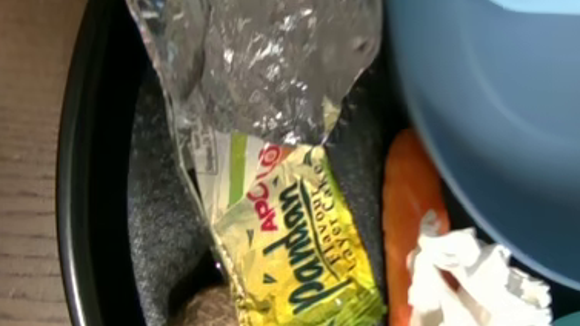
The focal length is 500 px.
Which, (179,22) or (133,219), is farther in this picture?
(133,219)

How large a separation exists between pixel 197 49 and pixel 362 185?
7.8 centimetres

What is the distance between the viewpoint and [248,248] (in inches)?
5.45

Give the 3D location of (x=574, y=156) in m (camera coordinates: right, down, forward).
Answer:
(0.108, -0.003, 0.184)

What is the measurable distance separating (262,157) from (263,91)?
0.056 ft

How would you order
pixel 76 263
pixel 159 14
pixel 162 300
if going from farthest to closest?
pixel 162 300
pixel 76 263
pixel 159 14

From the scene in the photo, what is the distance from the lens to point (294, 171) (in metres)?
0.149

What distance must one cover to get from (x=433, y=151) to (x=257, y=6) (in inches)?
2.23

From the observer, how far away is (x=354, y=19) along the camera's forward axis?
0.129 metres

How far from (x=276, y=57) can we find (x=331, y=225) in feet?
0.199

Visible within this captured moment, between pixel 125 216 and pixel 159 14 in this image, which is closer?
pixel 159 14

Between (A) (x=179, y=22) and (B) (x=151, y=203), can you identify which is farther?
(B) (x=151, y=203)

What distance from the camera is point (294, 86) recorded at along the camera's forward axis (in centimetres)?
13.0

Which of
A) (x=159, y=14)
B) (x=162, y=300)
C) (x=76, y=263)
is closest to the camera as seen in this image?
(x=159, y=14)

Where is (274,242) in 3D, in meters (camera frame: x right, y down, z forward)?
(-0.004, 0.023, 0.145)

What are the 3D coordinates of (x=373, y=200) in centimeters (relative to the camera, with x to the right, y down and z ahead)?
(2.9, 1.3, 17.6)

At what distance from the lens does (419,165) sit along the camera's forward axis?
16.0 cm

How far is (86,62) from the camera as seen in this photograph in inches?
5.45

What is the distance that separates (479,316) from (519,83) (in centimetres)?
8.7

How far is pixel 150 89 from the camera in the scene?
0.515 feet

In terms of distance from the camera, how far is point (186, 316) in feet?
0.482

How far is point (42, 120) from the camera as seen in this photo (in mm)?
156

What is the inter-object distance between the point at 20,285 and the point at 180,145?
0.272ft
